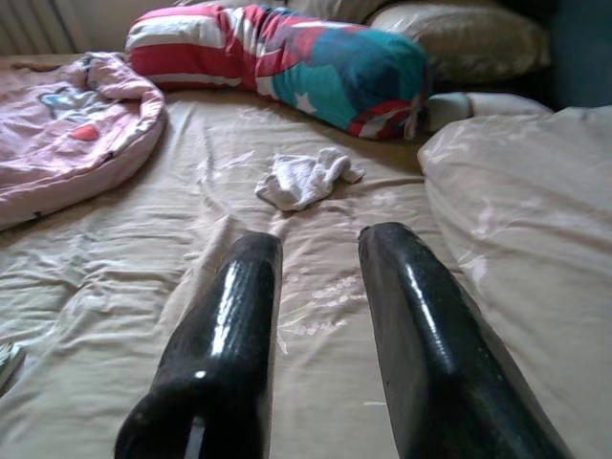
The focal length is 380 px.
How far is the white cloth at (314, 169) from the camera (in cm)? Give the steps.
Actual size ≈ 18.0 cm
Edge pixels: (261, 197), (345, 154)
Size in the image = √((345 - 261)² + (197 - 154)²) = 94 px
Depth = focal length × actual size / size in the image = 380 × 18.0 / 94 = 72.8 cm
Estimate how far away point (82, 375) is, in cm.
44.8
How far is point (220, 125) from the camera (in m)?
0.90
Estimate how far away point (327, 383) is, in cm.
42.5
